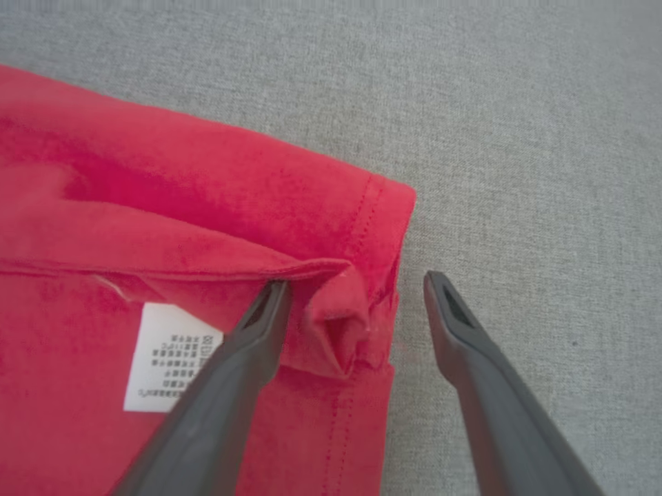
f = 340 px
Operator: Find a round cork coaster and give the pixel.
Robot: I don't see the round cork coaster anywhere in the frame.
Operator: When you look at this picture and think about how far things are from the camera, which would you say is nearer, the spot at pixel column 441, row 294 or the spot at pixel column 534, row 312?
Robot: The spot at pixel column 441, row 294.
Operator: Find the white label and give the pixel.
Robot: column 167, row 358
